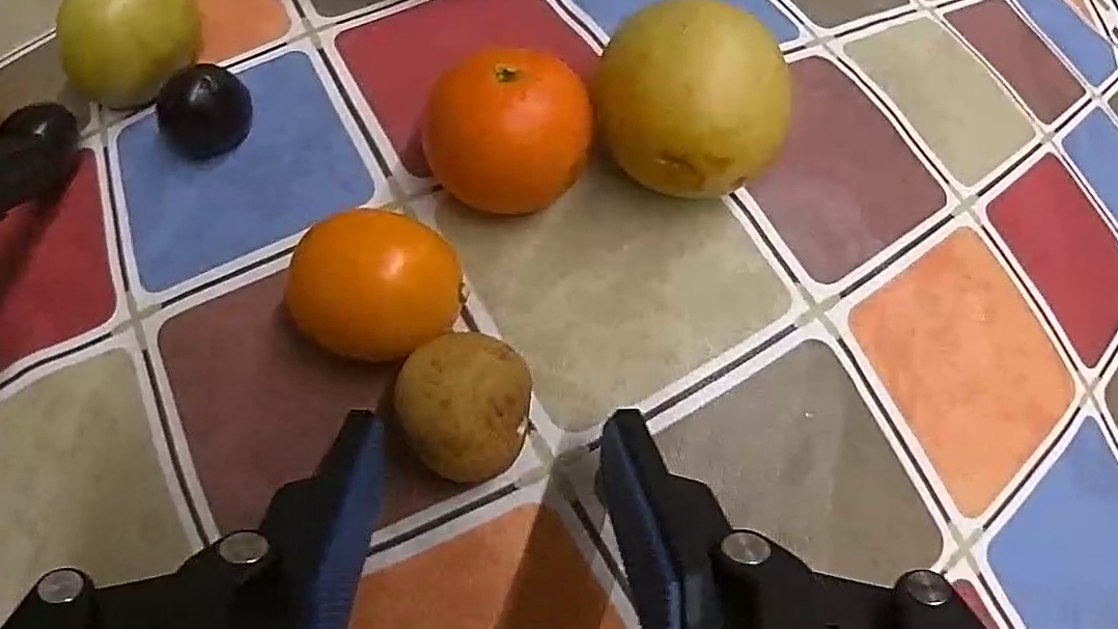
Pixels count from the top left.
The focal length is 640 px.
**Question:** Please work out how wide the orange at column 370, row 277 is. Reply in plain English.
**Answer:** The physical width of the orange at column 370, row 277 comes out to 3.5 cm.

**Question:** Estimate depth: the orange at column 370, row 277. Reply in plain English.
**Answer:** The photo places the orange at column 370, row 277 at a depth of 12.1 cm.

